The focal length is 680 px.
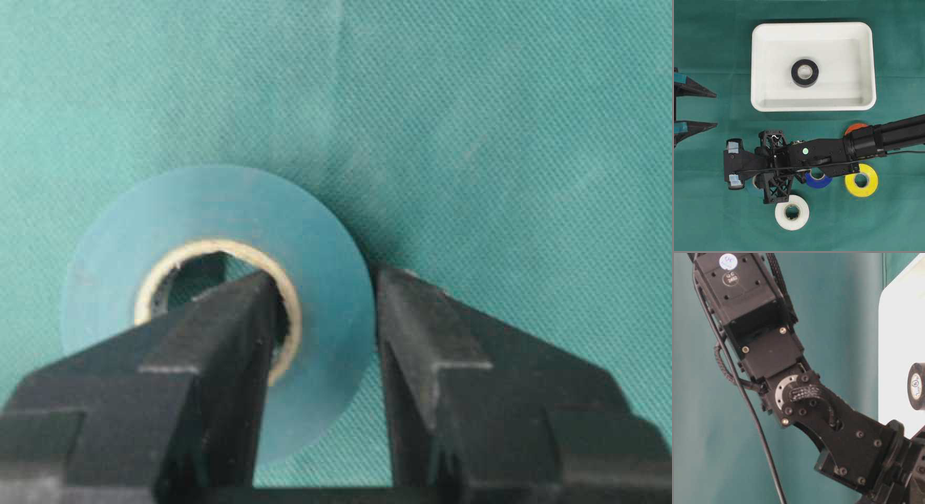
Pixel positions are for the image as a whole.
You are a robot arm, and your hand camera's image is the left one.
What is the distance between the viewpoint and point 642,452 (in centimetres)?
7.6

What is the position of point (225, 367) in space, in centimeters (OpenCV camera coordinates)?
(-1.6, 1.6, 10.4)

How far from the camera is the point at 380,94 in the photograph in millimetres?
156

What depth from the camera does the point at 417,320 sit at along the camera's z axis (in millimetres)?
110

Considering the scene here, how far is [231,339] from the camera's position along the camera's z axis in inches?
4.28

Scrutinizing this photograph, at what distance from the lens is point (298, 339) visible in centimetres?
13.8

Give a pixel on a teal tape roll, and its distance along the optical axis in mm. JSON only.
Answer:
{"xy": [244, 208], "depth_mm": 138}

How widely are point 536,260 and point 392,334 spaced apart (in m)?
0.052

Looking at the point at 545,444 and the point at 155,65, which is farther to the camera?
the point at 155,65

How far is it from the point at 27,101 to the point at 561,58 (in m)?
0.122

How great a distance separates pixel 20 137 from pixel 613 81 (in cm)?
13.6

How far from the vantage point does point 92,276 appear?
0.447 feet

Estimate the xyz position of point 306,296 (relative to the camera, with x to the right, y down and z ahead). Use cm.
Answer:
(-0.5, 0.7, 14.0)

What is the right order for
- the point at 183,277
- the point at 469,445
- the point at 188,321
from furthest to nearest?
the point at 183,277 → the point at 188,321 → the point at 469,445

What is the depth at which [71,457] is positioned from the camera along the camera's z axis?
0.256ft

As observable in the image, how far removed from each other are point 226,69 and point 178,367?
8.6cm

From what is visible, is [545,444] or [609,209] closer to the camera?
[545,444]

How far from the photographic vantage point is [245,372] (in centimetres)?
12.5
